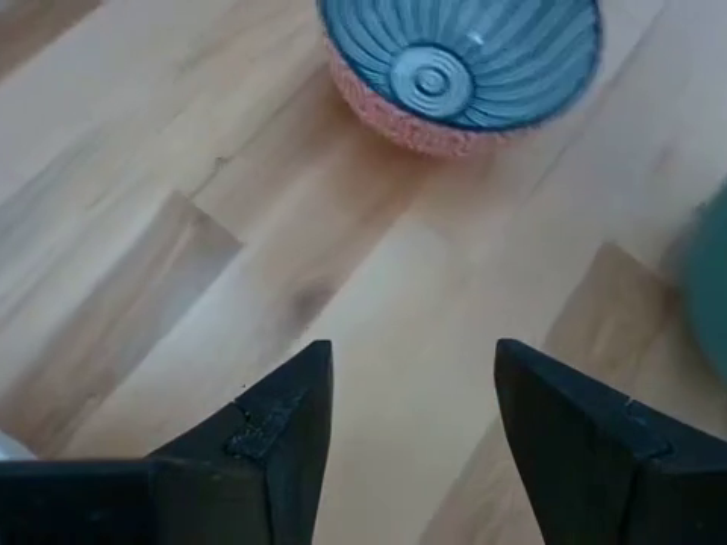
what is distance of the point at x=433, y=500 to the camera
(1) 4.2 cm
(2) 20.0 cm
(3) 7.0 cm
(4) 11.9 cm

2

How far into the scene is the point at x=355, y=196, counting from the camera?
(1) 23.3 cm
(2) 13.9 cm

1

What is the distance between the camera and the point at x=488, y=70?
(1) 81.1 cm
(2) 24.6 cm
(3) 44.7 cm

2

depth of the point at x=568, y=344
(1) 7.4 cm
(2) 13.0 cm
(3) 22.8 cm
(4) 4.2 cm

3

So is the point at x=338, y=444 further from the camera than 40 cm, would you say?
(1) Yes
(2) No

2

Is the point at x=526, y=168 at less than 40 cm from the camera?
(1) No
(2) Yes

2

